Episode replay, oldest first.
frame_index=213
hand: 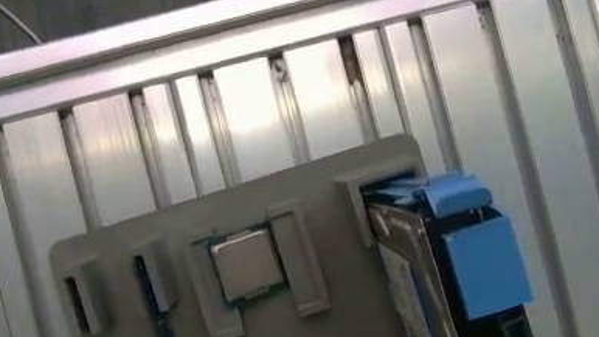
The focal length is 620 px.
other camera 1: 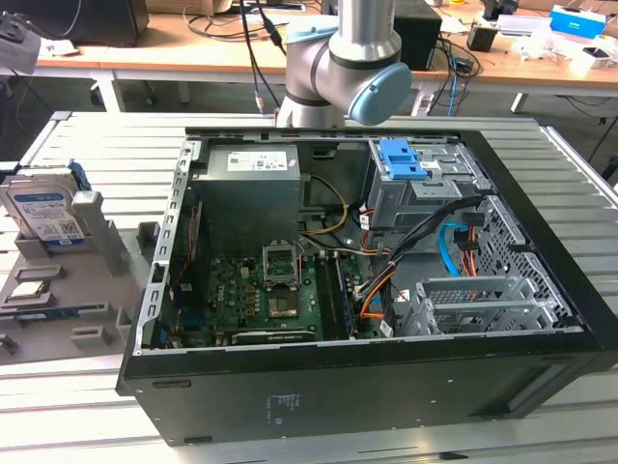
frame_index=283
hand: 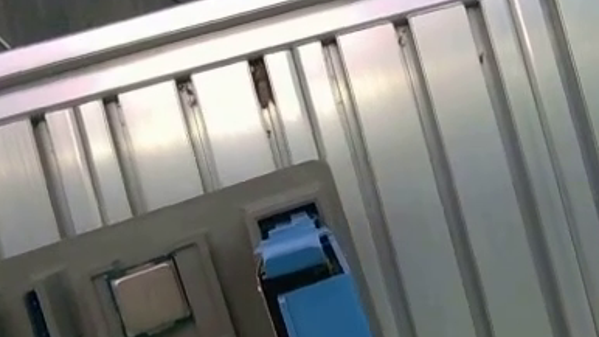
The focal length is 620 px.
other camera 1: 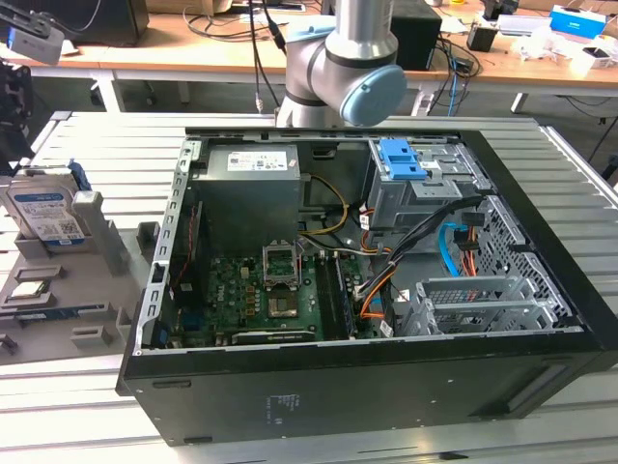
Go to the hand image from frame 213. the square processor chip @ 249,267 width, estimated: 31 mm.
